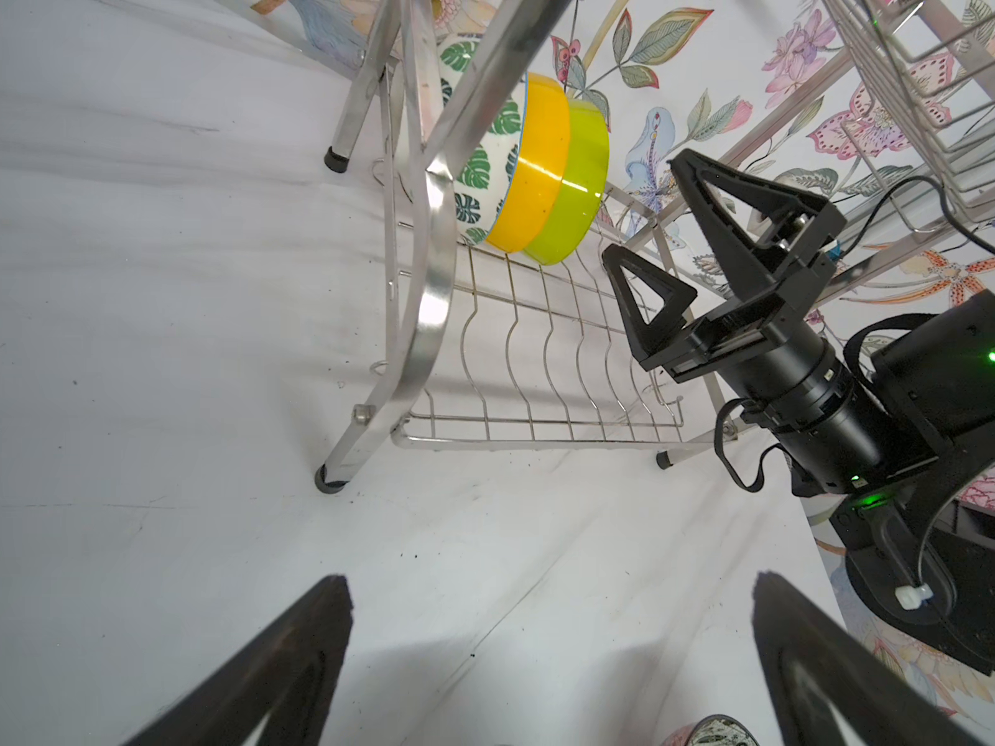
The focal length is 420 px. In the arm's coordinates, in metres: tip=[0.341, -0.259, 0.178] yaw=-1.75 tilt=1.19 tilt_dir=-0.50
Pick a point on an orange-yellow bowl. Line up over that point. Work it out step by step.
Orange-yellow bowl: at (538, 168)
Going straight down, the gripper lands at: (332, 646)
Gap right in the image ≈ 0.017 m
Gap up in the image ≈ 0.219 m
Image right, in the arm's axes = (cos(yaw), sin(yaw)) = (cos(-1.75), sin(-1.75)) = (-0.178, -0.984)
Image up, in the arm's axes = (-sin(yaw), cos(yaw)) = (0.984, -0.178)
Move = gap right × image right + gap up × image up = 0.017 × (-0.178, -0.984) + 0.219 × (0.984, -0.178) = (0.212, -0.056) m
Goal = tip + move = (0.341, -0.259) + (0.212, -0.056) = (0.553, -0.315) m
Length of the move = √(0.212² + (-0.056)²) = 0.219 m
Lined up to begin with (within 0.02 m)? 0.219 ≥ 0.02, so no
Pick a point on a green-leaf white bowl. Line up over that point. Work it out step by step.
Green-leaf white bowl: at (479, 174)
Going straight down, the gripper lands at: (332, 646)
Gap right in the image ≈ -0.014 m (measured in the arm's xy plane; from this camera angle, the point appears right of the landing spot)
Gap up in the image ≈ 0.196 m
Image right, in the arm's axes = (cos(yaw), sin(yaw)) = (cos(-1.75), sin(-1.75)) = (-0.178, -0.984)
Image up, in the arm's axes = (-sin(yaw), cos(yaw)) = (0.984, -0.178)
Move = gap right × image right + gap up × image up = -0.014 × (-0.178, -0.984) + 0.196 × (0.984, -0.178) = (0.195, -0.021) m
Goal = tip + move = (0.341, -0.259) + (0.195, -0.021) = (0.536, -0.280) m
Length of the move = √(0.195² + (-0.021)²) = 0.196 m
Lined up to begin with (within 0.02 m)? 0.196 ≥ 0.02, so no
